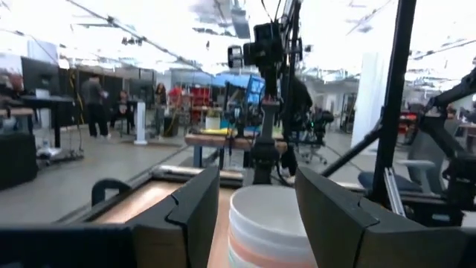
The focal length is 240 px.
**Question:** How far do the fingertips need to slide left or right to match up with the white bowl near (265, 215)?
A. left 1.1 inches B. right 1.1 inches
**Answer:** B.

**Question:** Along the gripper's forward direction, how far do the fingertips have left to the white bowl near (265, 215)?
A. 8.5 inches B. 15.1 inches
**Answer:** A.

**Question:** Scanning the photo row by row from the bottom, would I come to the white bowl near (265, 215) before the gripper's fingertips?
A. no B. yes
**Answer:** B.

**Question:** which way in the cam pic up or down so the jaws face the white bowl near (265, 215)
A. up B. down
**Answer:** B.

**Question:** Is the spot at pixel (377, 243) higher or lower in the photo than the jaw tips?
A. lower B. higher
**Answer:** A.

